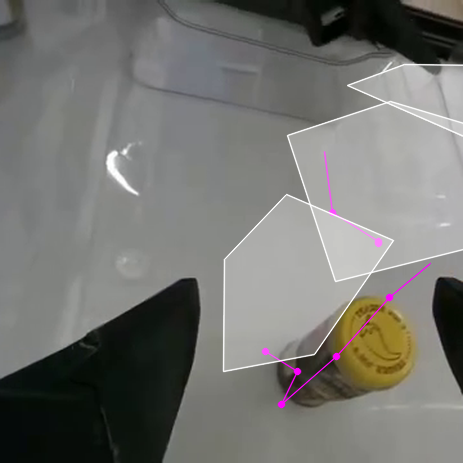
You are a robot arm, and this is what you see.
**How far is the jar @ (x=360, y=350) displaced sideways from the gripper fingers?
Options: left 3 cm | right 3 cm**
right 3 cm

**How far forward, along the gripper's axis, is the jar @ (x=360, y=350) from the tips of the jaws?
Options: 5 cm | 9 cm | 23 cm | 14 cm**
9 cm

